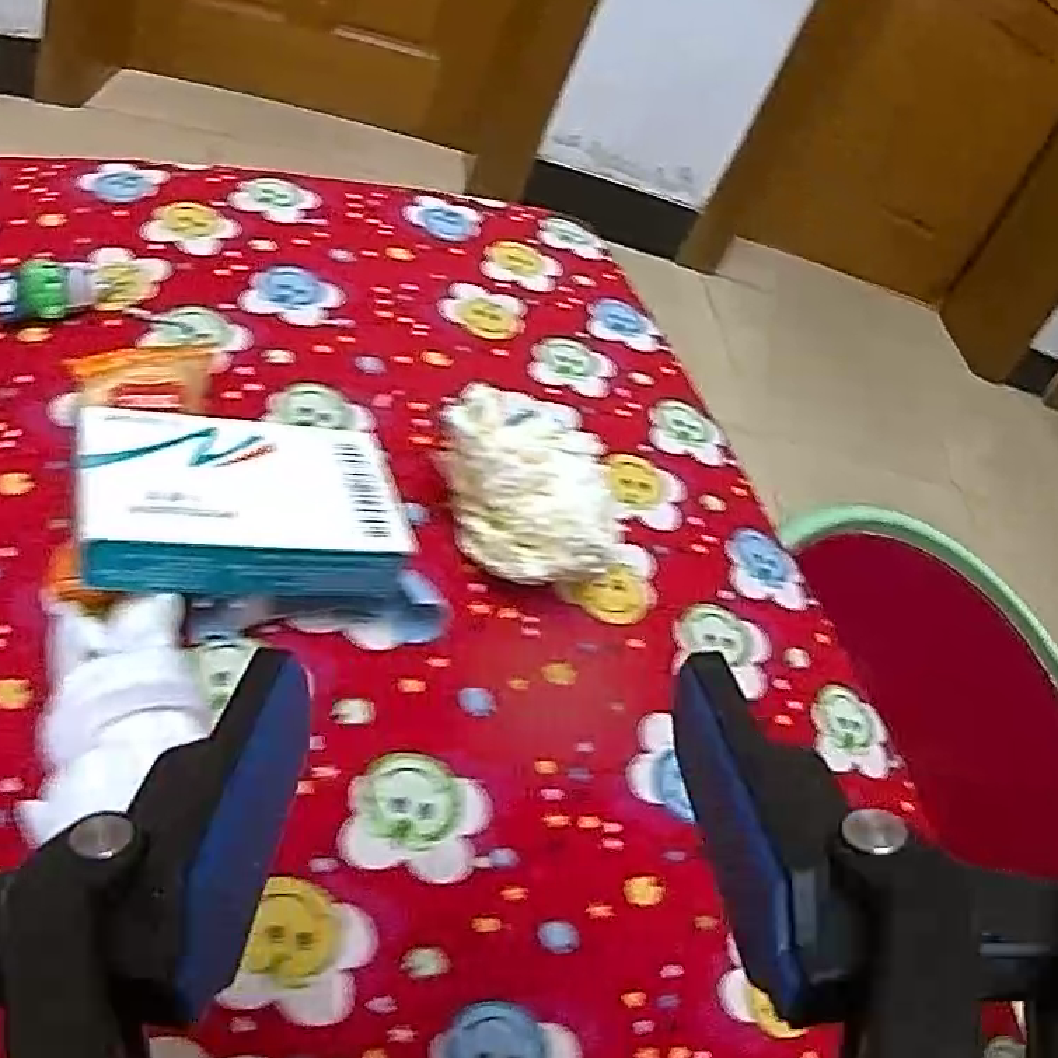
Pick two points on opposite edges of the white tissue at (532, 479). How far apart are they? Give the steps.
Real size ≈ 4.9 cm
Endpoints: (453, 495), (602, 466)
Apparent size = √((602 - 453)² + (495 - 466)²) = 152 px
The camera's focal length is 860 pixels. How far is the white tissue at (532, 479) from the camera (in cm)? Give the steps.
Distance = focal length · real size / apparent size = 860 · 4.9 / 152 = 27.7 cm
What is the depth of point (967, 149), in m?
1.762
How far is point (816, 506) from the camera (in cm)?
132.8
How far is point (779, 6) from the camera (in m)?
1.329
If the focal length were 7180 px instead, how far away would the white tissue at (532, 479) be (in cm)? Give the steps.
Distance = focal length · real size / apparent size = 7180 · 4.9 / 152 = 231.5 cm
